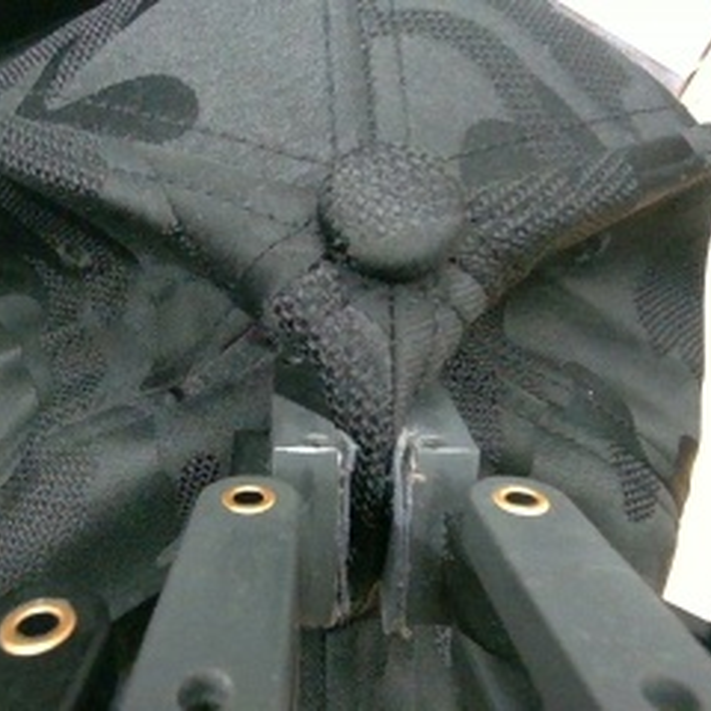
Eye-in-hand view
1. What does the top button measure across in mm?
17 millimetres
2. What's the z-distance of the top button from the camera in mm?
82 millimetres
